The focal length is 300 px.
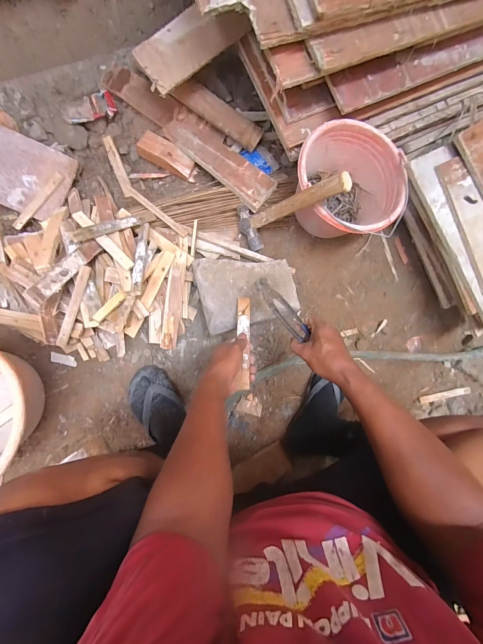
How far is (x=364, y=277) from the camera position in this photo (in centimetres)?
82.6

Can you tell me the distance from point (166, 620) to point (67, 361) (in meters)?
0.58

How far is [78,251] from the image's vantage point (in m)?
0.57

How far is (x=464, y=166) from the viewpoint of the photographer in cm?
67.6

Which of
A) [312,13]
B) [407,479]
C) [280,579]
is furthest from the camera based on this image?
[312,13]

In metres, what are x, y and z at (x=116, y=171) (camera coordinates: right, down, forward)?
(-0.314, -0.379, 0.749)

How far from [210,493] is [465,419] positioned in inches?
15.24

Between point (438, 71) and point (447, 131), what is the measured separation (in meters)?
0.24

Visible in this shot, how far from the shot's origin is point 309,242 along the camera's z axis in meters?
0.80

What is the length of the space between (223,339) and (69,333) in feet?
1.08

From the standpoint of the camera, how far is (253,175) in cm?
74.6

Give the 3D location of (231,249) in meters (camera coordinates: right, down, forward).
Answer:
(-0.025, -0.180, 0.735)

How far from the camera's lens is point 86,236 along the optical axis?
568mm

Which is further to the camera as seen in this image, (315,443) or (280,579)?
(315,443)

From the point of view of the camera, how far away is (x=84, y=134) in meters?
0.74

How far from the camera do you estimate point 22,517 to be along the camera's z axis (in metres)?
0.24

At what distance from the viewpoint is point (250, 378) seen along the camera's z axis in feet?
1.80

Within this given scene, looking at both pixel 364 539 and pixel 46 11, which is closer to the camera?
pixel 364 539

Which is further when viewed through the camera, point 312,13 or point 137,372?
point 137,372

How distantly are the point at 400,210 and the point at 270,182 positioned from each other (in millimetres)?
306

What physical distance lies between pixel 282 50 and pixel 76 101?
524mm

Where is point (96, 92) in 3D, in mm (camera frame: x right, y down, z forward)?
(-367, -579, 752)

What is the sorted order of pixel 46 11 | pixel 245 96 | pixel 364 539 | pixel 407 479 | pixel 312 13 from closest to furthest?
pixel 364 539 → pixel 407 479 → pixel 312 13 → pixel 46 11 → pixel 245 96
